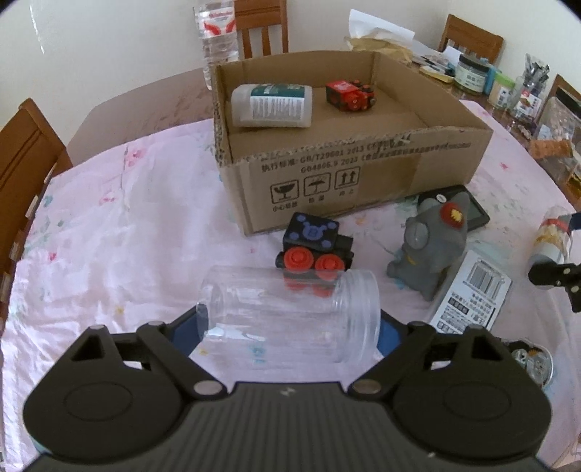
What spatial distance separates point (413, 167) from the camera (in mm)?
202

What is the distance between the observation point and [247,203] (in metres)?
0.189

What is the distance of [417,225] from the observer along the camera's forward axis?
0.498 ft

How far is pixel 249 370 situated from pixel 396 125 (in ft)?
0.976

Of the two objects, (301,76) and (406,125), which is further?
(301,76)

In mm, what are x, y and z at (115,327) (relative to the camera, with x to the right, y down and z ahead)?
(-135, 66, 174)

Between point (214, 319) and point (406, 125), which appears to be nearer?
point (214, 319)

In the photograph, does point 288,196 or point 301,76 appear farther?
point 301,76

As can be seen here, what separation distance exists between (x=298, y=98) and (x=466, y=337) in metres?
0.250

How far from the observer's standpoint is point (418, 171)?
20.8 centimetres

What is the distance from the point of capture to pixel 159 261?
0.684 feet

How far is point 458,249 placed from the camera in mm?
136

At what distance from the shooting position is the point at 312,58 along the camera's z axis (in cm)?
32.2

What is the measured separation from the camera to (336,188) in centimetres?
20.0

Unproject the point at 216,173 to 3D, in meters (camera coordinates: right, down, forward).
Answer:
(-0.074, -0.073, 0.269)

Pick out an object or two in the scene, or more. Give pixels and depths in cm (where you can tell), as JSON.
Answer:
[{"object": "pink floral cloth", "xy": [109, 232], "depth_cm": 22.9}, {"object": "clear empty jar", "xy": [287, 312]}, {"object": "red toy train", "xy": [350, 95], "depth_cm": 29.2}, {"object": "white bottle", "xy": [272, 105], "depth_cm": 24.7}]

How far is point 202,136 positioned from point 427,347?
12.79 inches

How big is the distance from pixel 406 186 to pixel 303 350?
173mm
